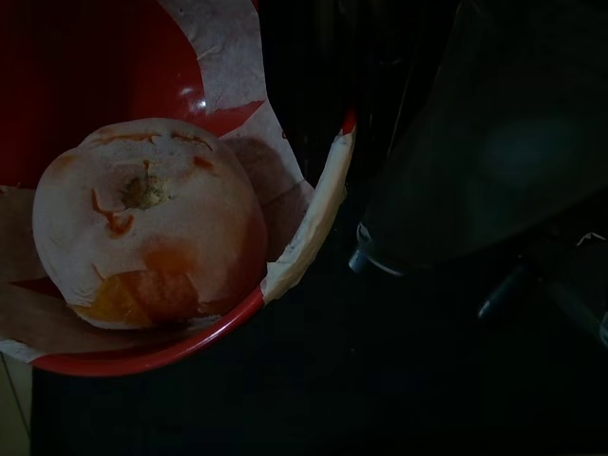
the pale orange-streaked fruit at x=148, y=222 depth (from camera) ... 9.4 cm
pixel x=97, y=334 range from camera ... 10.3 cm
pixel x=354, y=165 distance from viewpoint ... 7.8 cm
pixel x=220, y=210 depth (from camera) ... 9.8 cm
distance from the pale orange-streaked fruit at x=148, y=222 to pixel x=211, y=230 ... 1.5 cm
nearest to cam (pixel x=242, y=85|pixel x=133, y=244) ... pixel x=133, y=244
